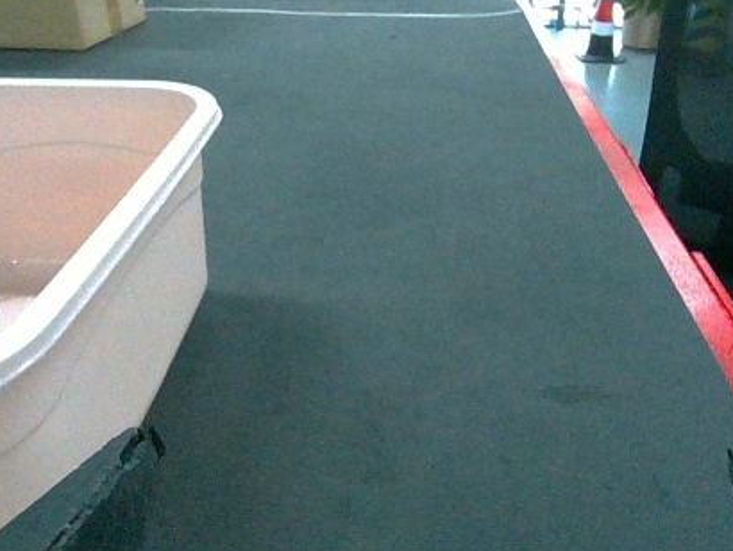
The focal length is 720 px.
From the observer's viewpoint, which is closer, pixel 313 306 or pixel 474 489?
pixel 474 489

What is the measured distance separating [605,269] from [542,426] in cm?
20.7

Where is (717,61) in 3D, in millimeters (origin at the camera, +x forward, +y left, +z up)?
(1219, -599, 365)

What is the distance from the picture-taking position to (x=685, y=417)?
420mm

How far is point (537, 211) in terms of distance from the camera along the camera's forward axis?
2.194 feet

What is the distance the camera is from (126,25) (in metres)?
1.30

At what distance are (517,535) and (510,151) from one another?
535 millimetres

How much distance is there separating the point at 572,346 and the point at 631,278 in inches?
4.59

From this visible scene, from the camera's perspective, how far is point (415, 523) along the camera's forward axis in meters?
0.35

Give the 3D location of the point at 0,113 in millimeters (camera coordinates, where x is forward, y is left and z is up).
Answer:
(484, 245, 108)

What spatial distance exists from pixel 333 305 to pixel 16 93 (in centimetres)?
25.6

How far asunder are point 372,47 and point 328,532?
3.225 feet

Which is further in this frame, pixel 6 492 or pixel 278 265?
pixel 278 265

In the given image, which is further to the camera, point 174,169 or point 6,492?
point 174,169

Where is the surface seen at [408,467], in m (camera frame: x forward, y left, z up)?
(0.386, -0.022, -0.104)

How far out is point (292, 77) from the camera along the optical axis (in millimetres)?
1046

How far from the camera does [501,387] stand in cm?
44.6

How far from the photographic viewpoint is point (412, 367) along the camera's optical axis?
0.46 m

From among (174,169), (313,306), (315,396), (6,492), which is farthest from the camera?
(313,306)

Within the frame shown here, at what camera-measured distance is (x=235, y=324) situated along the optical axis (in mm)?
503

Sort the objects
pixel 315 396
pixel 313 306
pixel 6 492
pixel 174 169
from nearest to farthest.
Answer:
pixel 6 492, pixel 174 169, pixel 315 396, pixel 313 306

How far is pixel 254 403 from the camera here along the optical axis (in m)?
0.43

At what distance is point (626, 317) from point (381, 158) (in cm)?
35.5
